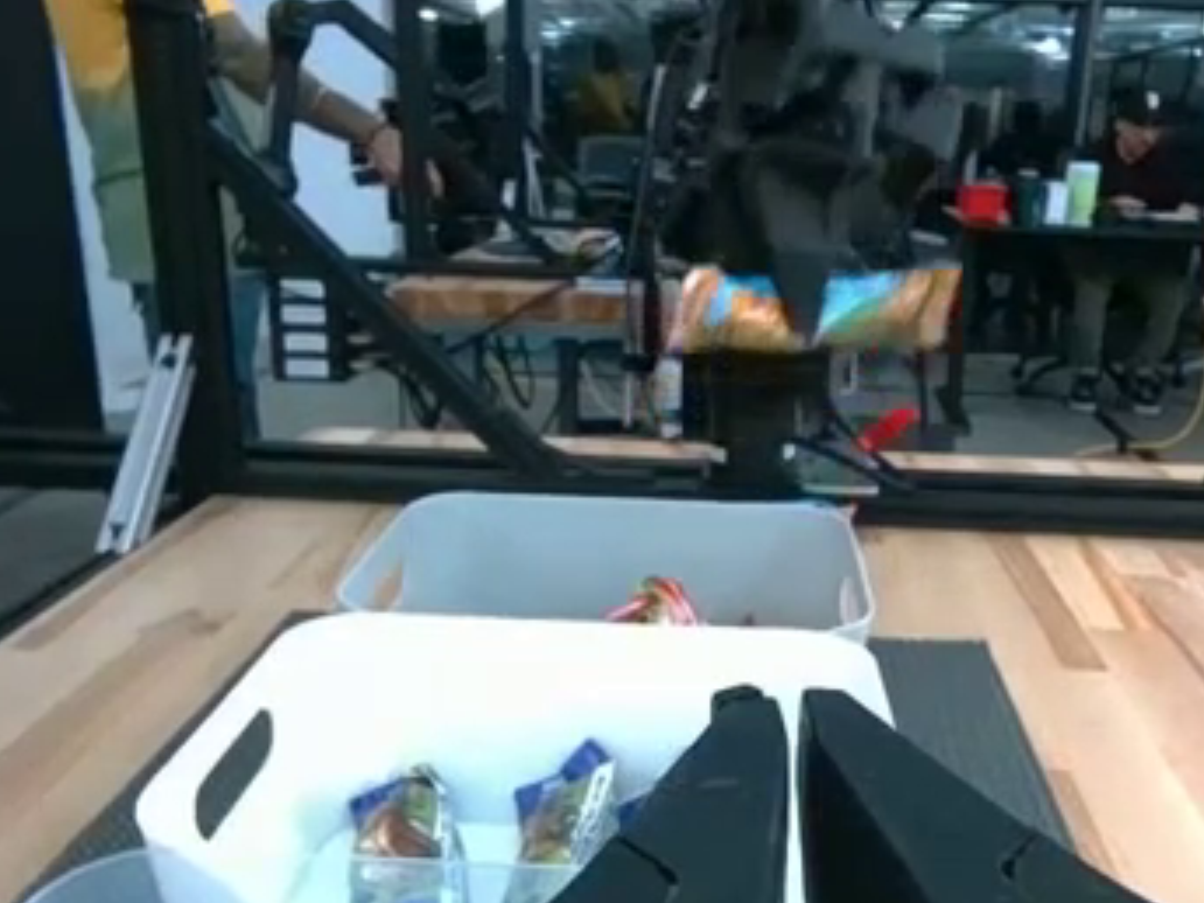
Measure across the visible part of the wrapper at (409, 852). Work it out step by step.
Physical span ≈ 3.4 cm
Endpoints: (355, 852), (460, 852)
Apparent span = 460 - 355 = 105 px
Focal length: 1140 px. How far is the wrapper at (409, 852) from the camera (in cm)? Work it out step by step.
Distance = focal length * physical span / apparent span = 1140 * 3.4 / 105 = 36.9 cm
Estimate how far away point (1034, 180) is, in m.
3.878
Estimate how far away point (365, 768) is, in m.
0.399
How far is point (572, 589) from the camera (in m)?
0.528
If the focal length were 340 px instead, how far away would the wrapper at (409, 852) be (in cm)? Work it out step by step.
Distance = focal length * physical span / apparent span = 340 * 3.4 / 105 = 11.0 cm
